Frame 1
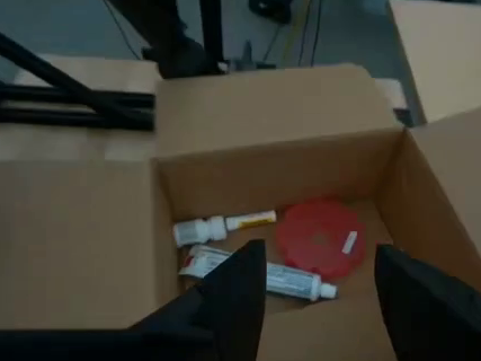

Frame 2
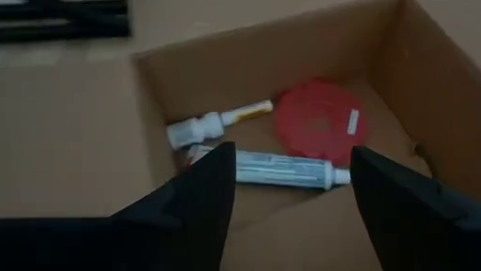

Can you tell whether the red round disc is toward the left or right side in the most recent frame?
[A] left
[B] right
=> [B]
